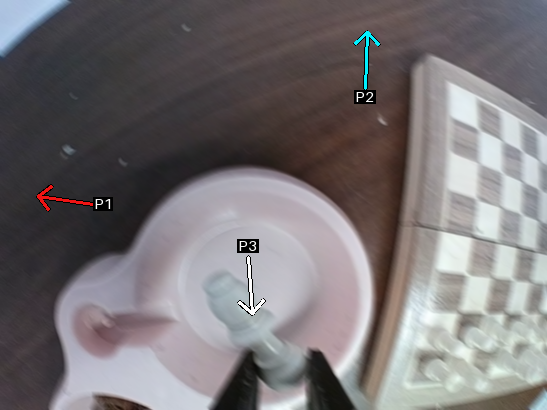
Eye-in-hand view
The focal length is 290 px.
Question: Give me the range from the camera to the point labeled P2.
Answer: 212 mm

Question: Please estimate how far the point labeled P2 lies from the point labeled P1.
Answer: 314 mm

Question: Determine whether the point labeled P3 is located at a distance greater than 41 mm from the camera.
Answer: Yes

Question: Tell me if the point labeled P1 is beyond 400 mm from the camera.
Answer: No

